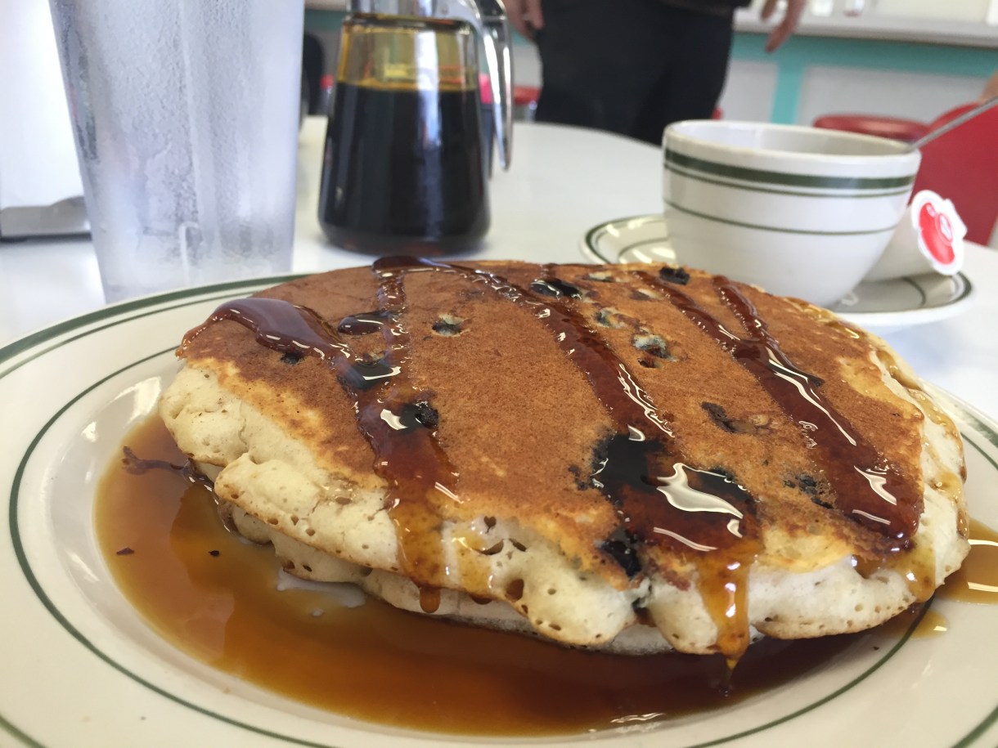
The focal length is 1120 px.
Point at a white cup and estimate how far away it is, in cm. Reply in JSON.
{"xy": [783, 203], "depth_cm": 38.1}
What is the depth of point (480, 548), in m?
0.232
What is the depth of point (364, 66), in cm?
40.6
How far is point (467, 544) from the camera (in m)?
0.231
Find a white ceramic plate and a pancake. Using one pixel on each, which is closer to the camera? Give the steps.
White ceramic plate: at (853, 308), depth ≈ 39.8 cm
Pancake: at (579, 450), depth ≈ 24.3 cm
Depths: 24.3 < 39.8
Closer to the camera: pancake
